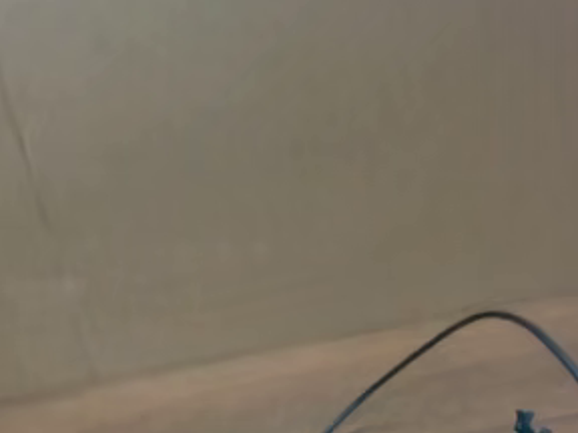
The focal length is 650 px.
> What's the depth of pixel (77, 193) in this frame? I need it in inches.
It's about 23.5 in away.
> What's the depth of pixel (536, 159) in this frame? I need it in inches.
It's about 25.0 in away.
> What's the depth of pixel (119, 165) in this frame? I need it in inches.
It's about 23.4 in away.
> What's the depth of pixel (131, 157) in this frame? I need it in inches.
It's about 23.3 in away.
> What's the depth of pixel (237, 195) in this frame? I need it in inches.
It's about 24.2 in away.
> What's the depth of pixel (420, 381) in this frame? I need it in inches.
It's about 22.8 in away.
